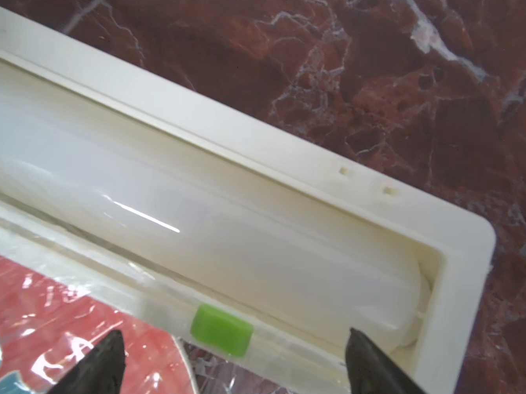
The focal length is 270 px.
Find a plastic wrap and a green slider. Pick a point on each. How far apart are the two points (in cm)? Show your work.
Plastic wrap: pixel (61, 304), depth ≈ 16.4 cm
Green slider: pixel (222, 334), depth ≈ 10.1 cm
Gap in the image plane ≈ 10.4 cm
Depth gap = 16.4 - 10.1 = 6.3 cm
Total distance = √(gap in the image plane² + depth gap²) = √(10.4² + 6.3²) = 12.2 cm
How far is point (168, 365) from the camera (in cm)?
15.2
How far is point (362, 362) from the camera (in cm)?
8.3
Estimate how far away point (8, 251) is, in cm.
10.5
